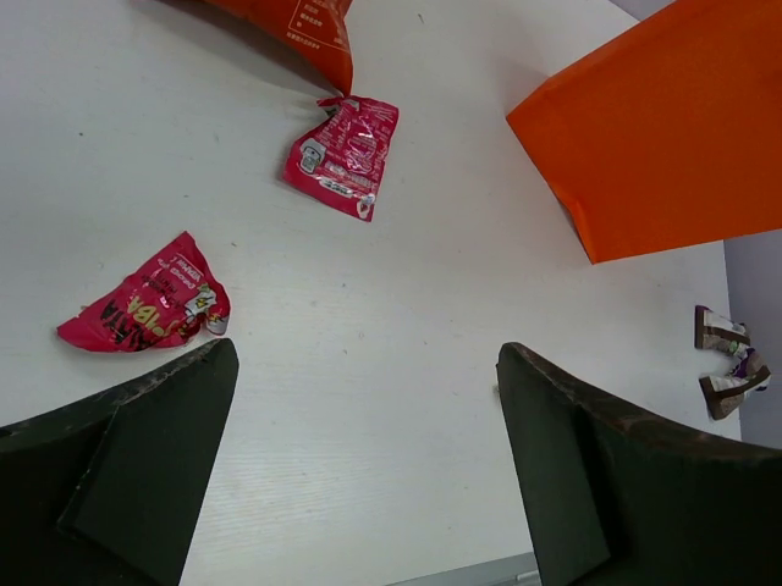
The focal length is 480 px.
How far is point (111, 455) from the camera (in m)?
0.084
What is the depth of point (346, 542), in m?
0.376
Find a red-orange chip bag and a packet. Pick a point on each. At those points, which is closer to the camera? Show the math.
Red-orange chip bag: pixel (161, 304), depth ~ 31.5 cm
Packet: pixel (335, 164), depth ~ 40.0 cm
Compare the depths: 31.5 < 40.0
Closer to the camera: red-orange chip bag
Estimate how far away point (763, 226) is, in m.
0.413
